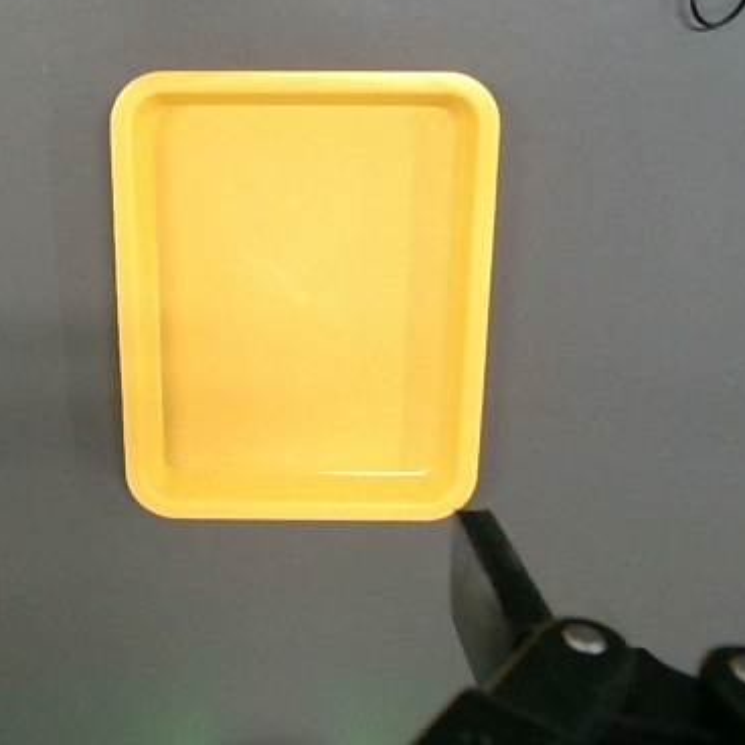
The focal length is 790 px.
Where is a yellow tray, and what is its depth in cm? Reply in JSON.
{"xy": [304, 213], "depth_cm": 57.2}
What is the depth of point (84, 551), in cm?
64.1
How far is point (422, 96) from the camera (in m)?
0.54
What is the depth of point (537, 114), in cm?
55.4
